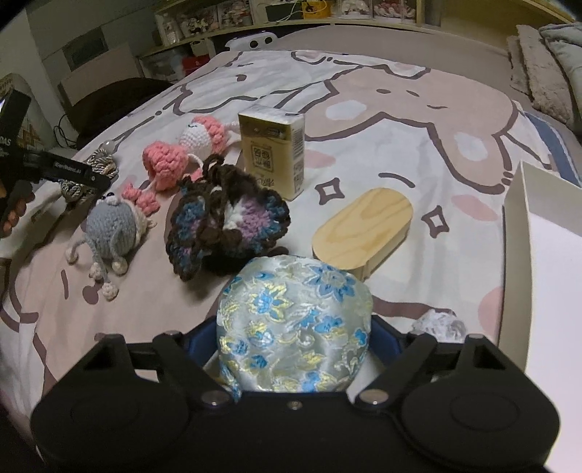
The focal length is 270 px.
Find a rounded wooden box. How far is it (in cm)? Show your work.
Pixel: (364, 229)
Edge pixels: (342, 209), (389, 255)
Size in the image = sqrt((389 - 342)**2 + (255 - 209)**2) = 66 px
Real size ~ 4.9 cm
Distance = focal length * real size / size in the image = 270 * 4.9 / 66 = 20.0 cm
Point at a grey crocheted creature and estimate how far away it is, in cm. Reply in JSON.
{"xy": [113, 229], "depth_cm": 18.1}
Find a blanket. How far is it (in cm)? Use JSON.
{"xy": [364, 109], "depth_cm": 32.0}
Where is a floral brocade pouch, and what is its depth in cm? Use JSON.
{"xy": [295, 328], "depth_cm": 11.4}
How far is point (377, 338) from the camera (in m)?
0.118
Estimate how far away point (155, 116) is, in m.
0.386
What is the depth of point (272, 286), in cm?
12.7
